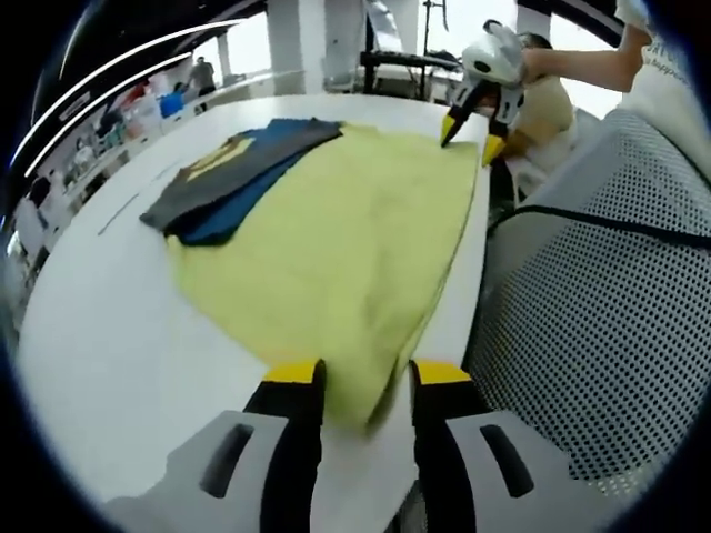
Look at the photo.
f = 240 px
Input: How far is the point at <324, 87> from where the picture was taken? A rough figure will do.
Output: About 2.64 metres from the camera.
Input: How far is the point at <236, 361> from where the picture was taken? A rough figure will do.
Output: About 0.12 metres from the camera.
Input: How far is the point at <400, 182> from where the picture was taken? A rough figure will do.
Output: About 0.23 metres from the camera.
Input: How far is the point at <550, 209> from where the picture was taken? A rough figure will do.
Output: About 0.12 metres from the camera.
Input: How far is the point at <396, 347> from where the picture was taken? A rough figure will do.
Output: About 0.12 metres from the camera.
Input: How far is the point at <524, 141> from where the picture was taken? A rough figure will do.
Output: About 0.63 metres from the camera.
